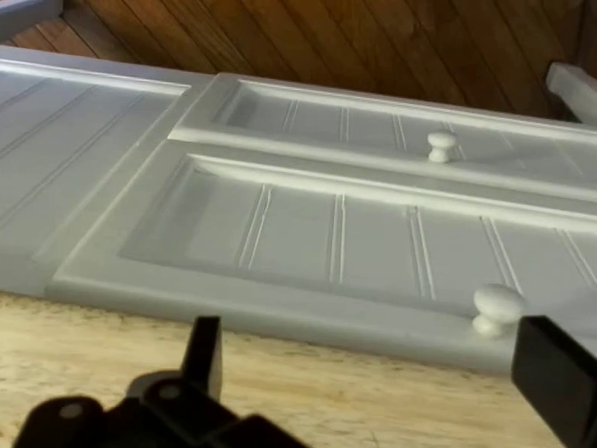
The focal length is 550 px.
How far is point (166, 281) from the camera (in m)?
0.30
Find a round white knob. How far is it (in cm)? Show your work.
Location: (498, 300)
Edges: (498, 336), (501, 285)
Apparent span = sqrt((501 - 498)^2 + (336 - 285)^2) = 51 px
Real span: about 2.6 cm
Depth = focal length * real span / apparent span = 550 * 2.6 / 51 = 28.0 cm
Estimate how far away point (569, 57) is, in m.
0.90
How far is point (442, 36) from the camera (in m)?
0.92
